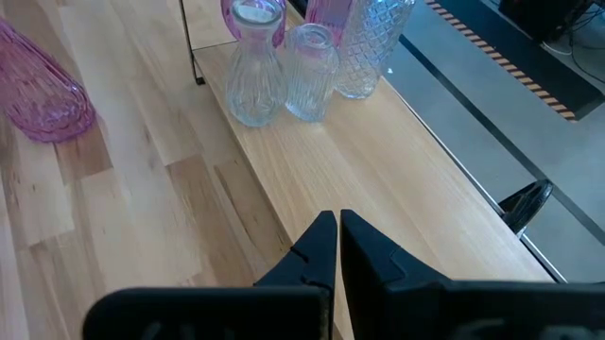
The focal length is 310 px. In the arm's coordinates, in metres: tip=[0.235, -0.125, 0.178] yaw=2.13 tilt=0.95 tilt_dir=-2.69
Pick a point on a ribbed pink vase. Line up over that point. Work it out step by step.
Ribbed pink vase: pixel (44, 103)
Where the gripper would land: (287, 310)
Gap right in the image ≈ -0.238 m
Gap up in the image ≈ 0.162 m
Image right, in the arm's axes = (cos(yaw), sin(yaw)) = (cos(2.13), sin(2.13)) = (-0.531, 0.848)
Image up, in the arm's axes = (-sin(yaw), cos(yaw)) = (-0.848, -0.531)
Move = gap right × image right + gap up × image up = -0.238 × (-0.531, 0.848) + 0.162 × (-0.848, -0.531) = (-0.011, -0.288) m
Goal = tip + move = (0.235, -0.125) + (-0.011, -0.288) = (0.224, -0.413) m
Length of the move = √((-0.011)² + (-0.288)²) = 0.288 m
Lined up to begin with (within 0.02 m)? 0.288 ≥ 0.02, so no
